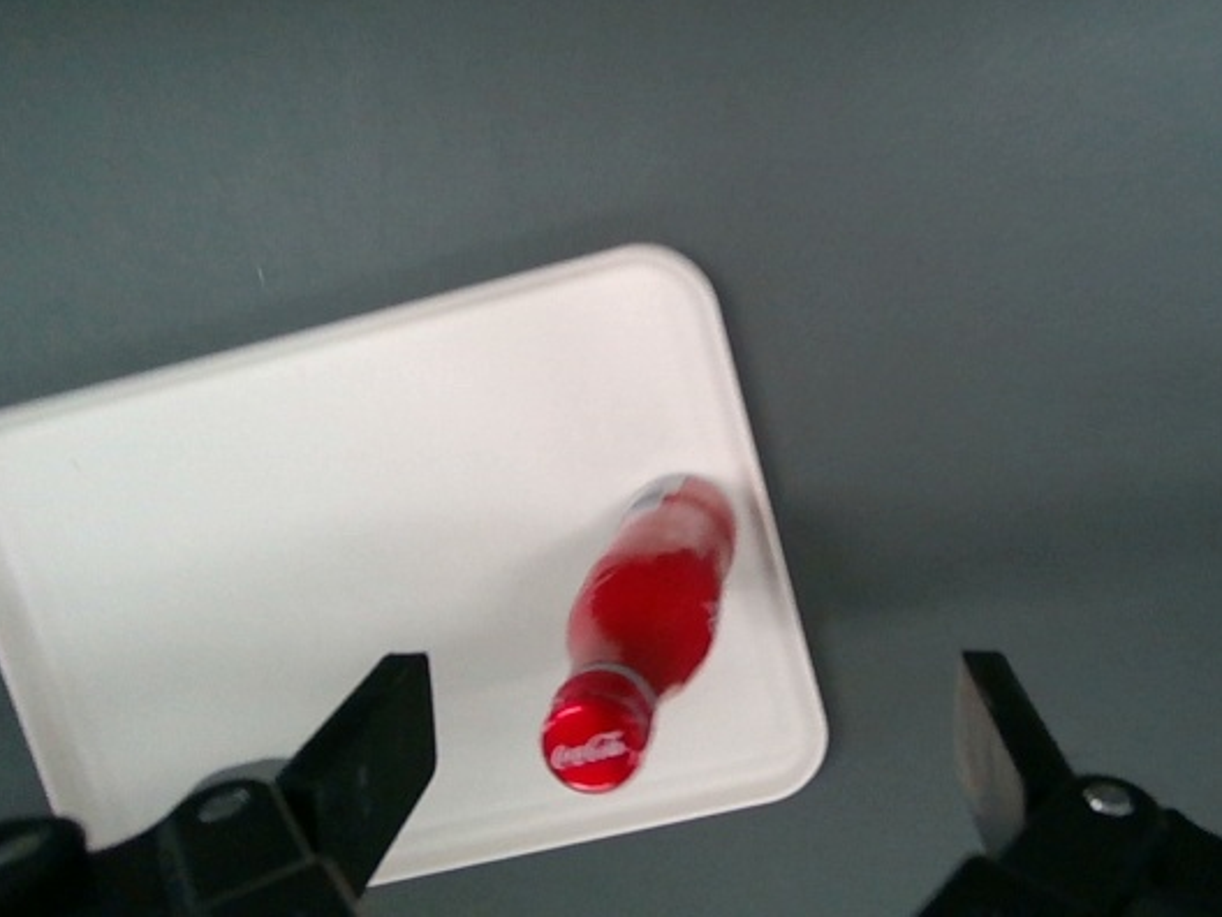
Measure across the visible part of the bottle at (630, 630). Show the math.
Real size: about 4.2 cm
Edges: (574, 602), (700, 665)
Apparent size = sqrt((700 - 574)^2 + (665 - 602)^2) = 141 px
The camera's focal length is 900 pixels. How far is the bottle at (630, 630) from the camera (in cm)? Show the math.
Depth = focal length * real size / apparent size = 900 * 4.2 / 141 = 26.8 cm
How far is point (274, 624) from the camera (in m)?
0.361
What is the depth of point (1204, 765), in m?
0.367
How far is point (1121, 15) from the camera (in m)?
0.325
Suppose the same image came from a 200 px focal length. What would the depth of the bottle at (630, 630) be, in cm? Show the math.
Depth = focal length * real size / apparent size = 200 * 4.2 / 141 = 6.0 cm
